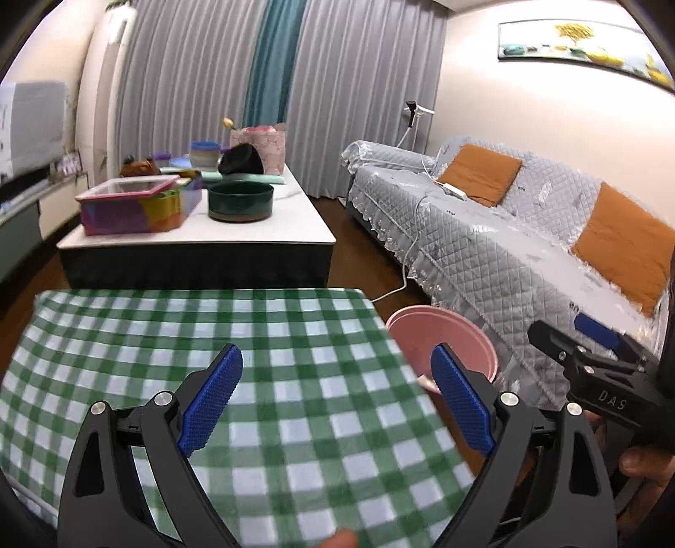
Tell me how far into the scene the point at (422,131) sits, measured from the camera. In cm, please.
213.2 centimeters
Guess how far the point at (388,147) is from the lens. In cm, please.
173.2 centimeters
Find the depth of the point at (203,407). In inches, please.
2.8 inches
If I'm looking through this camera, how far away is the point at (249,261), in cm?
43.3 centimeters
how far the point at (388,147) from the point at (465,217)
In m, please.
1.140 meters
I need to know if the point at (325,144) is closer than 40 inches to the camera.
No
